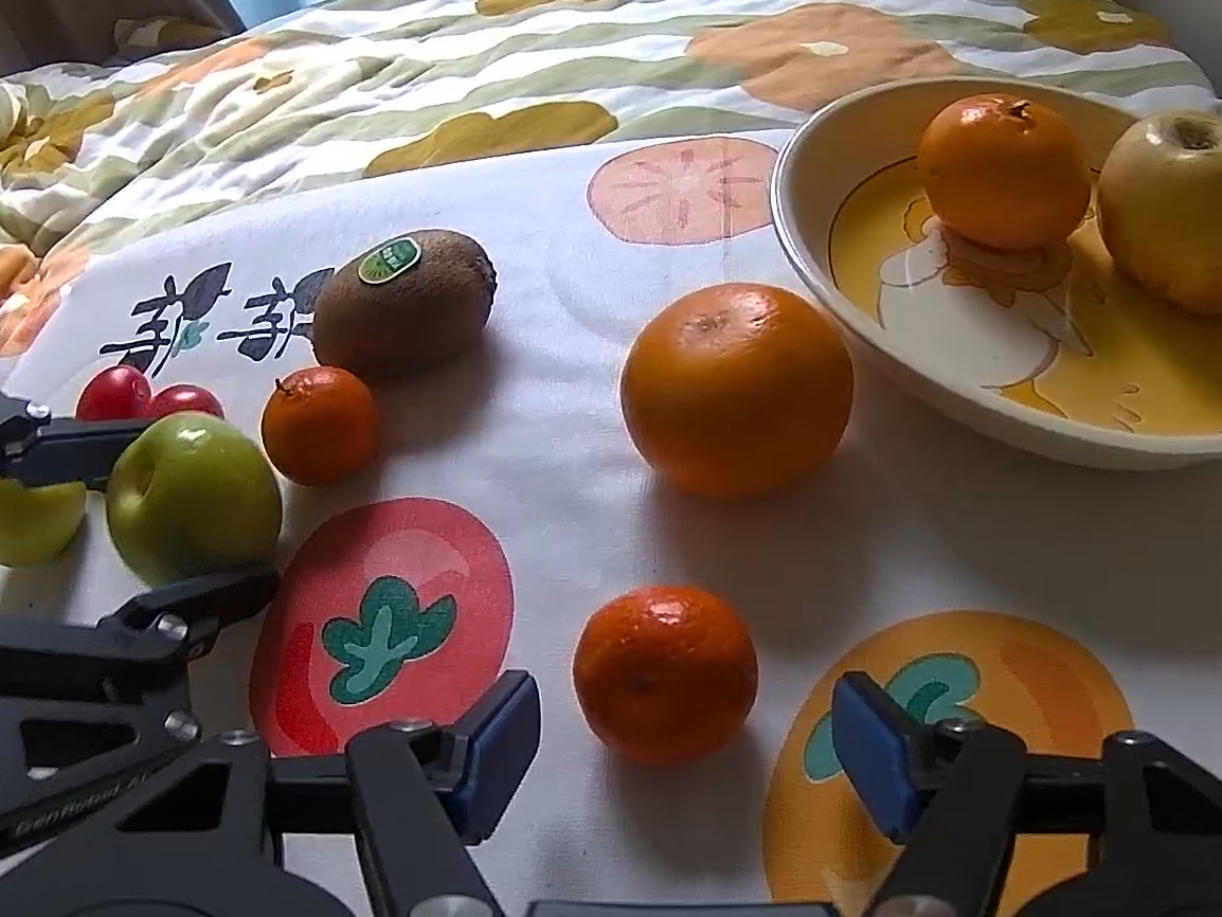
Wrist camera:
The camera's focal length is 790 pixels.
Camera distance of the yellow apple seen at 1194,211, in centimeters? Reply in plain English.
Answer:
The z-distance from the camera to the yellow apple seen at 1194,211 is 19.5 cm.
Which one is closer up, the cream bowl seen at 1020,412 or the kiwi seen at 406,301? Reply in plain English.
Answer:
Measured from the camera, the closer of the cream bowl seen at 1020,412 and the kiwi seen at 406,301 is the cream bowl.
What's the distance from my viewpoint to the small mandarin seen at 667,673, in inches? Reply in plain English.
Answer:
Measured from the camera, the small mandarin seen at 667,673 is 5.4 in away.
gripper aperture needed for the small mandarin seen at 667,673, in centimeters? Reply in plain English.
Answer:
For the small mandarin seen at 667,673, the width is 3.4 cm.
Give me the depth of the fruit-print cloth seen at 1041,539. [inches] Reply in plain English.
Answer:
The distance between the lens and the fruit-print cloth seen at 1041,539 is 7.6 in.
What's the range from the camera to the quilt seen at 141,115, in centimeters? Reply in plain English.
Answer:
The quilt seen at 141,115 lies at roughly 83.5 cm from the camera.
